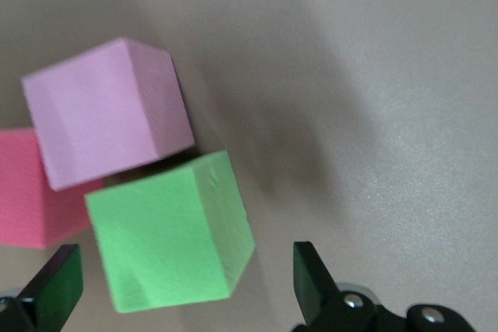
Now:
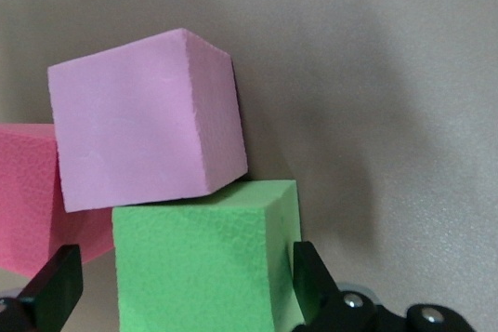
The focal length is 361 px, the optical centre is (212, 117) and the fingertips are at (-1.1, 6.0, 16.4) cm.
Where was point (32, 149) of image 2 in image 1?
[17, 147]
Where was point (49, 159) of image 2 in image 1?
[33, 153]
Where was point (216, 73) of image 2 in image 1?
[158, 68]
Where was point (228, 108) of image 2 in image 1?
[170, 93]
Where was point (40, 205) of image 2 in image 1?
[31, 189]
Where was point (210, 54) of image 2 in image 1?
[150, 54]
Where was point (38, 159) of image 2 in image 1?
[24, 154]
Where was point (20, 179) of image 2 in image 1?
[12, 173]
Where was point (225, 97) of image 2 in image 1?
[167, 85]
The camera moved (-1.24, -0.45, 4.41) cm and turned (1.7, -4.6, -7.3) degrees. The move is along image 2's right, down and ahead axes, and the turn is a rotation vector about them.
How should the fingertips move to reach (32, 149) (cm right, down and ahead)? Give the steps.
In image 1: (17, 147)
Lens distortion: small
Without the rotation = (17, 147) rotated by (-1.7, 4.6, 7.3) degrees = (50, 134)
Shift in x = 50 − 32 = 18 px
Pixels from centre = 50 − 212 = -162 px
Depth = (focal length × move right − pixels from centre × move ahead) / shift = (361 × (-1.24) − (-162) × 4.41) / 18 = (-447.64 − (-714.42)) / 18 = 266.78 / 18 = 14.8 cm
Right of the camera = (x − centre x) × depth / focal length = (32 − 212) × 14.8 / 361 = -7.4 cm
Down from the camera = (y − centre y) × depth / focal length = (149 − 117) × 14.8 / 361 = 1.3 cm
From the fingertips = (right, down, depth) − fingertips = (-7.4, 1.3, 14.8) − (-1.1, 6.0, 16.4) = (-6.3, -4.7, -1.6) cm
If I closed now, would that point be between the fingertips? no
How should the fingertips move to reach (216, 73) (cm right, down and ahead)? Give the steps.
In image 1: (158, 68)
Lens distortion: small
Without the rotation = (158, 68) rotated by (-1.7, 4.6, 7.3) degrees = (193, 75)
Shift in x = 193 − 216 = -23 px
Pixels from centre = 193 − 212 = -19 px
Depth = (focal length × move right − pixels from centre × move ahead) / shift = (361 × (-1.24) − (-19) × 4.41) / (-23) = (-447.64 − (-83.79)) / (-23) = -363.85 / (-23) = 15.8 cm
Right of the camera = (x − centre x) × depth / focal length = (216 − 212) × 15.8 / 361 = 0.2 cm
Down from the camera = (y − centre y) × depth / focal length = (73 − 117) × 15.8 / 361 = -1.9 cm
From the fingertips = (right, down, depth) − fingertips = (0.2, -1.9, 15.8) − (-1.1, 6.0, 16.4) = (1.3, -7.9, -0.6) cm
If I closed now, would that point be between the fingertips? no
